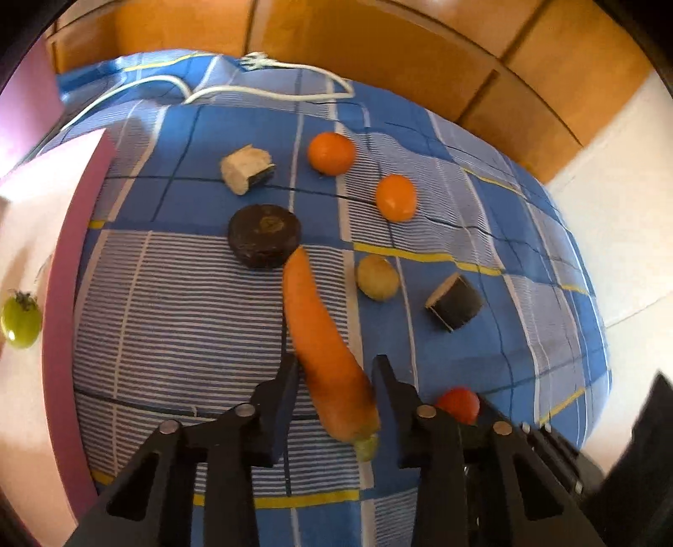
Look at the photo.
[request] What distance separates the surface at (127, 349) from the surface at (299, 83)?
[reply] 32.7 cm
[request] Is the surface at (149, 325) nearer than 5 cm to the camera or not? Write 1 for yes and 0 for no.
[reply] 0
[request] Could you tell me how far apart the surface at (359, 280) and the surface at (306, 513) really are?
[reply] 13.9 cm
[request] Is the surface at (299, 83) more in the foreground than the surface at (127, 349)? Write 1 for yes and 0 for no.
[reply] 0
